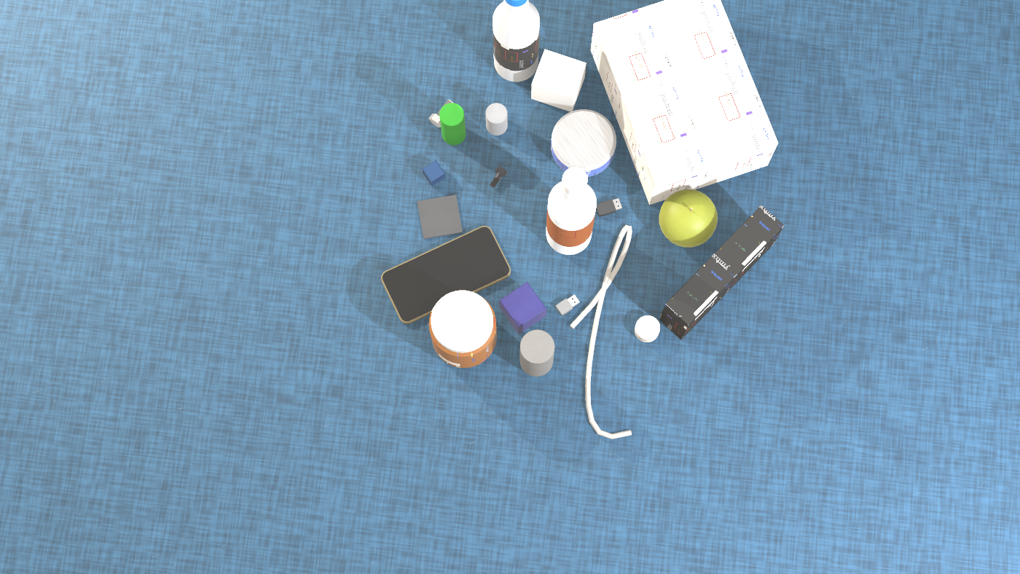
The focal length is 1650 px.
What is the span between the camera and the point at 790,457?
208.6 centimetres

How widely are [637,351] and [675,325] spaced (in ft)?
0.220

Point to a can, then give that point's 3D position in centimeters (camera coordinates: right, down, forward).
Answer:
[583,141], at (9.6, -19.0, 215.1)

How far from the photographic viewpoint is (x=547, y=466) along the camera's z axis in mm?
2084

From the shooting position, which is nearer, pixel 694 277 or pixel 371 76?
pixel 694 277

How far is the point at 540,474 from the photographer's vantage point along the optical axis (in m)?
2.082

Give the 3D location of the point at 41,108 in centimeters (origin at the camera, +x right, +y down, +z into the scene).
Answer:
(-62.5, -23.8, 220.2)

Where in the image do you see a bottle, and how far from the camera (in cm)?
(570, 213), 199.5 cm

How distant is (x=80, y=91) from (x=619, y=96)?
0.722m

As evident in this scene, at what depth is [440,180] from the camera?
2.171 m

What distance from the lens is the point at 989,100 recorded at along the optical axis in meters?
2.200

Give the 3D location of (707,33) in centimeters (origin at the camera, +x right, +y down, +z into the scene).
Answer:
(25.4, -32.6, 212.4)

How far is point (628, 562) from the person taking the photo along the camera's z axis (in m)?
2.055

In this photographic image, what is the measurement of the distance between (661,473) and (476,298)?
32.5cm

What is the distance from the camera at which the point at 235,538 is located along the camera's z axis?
206.3 cm

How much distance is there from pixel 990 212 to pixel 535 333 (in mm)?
631

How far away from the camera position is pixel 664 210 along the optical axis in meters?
2.110
